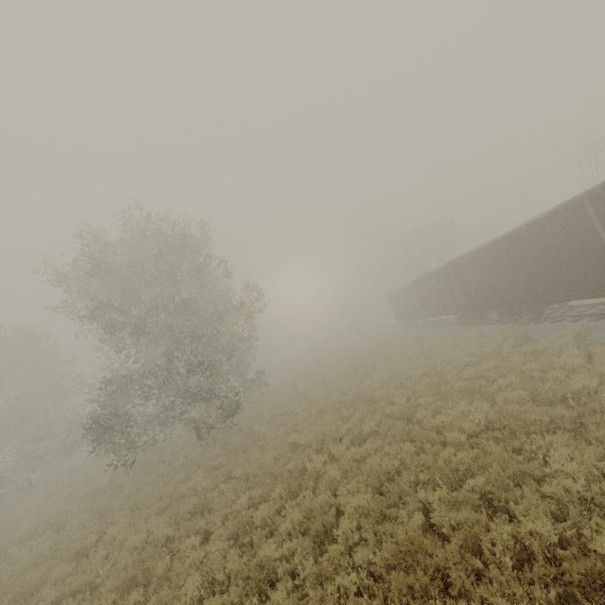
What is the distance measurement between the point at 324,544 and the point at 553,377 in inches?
323

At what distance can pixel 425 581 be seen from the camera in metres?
4.52

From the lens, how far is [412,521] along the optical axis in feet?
18.0

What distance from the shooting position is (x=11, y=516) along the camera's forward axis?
1953cm

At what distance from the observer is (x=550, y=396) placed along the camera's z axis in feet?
28.3

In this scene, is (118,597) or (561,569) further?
(118,597)

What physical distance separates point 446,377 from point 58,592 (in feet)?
48.5

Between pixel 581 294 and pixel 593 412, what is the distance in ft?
23.5

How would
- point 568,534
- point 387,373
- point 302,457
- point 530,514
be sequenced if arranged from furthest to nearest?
point 387,373 > point 302,457 > point 530,514 > point 568,534

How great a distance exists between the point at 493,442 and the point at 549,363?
4.64m

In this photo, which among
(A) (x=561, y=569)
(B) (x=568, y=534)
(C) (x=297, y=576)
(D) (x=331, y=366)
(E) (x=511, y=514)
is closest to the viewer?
(A) (x=561, y=569)

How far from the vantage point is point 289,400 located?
21984 mm

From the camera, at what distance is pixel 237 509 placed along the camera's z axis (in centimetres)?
893

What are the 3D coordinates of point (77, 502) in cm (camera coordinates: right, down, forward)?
(-1290, 1144, 1731)

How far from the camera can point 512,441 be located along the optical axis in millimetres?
7262

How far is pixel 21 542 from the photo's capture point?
14008 millimetres

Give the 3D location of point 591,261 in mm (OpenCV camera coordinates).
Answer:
(10621, -1512, 11125)

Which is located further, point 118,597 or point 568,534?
point 118,597

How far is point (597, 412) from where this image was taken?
23.1 ft

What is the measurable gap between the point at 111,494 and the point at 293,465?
11.8 m

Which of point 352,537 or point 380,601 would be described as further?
point 352,537

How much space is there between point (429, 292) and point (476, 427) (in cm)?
1890
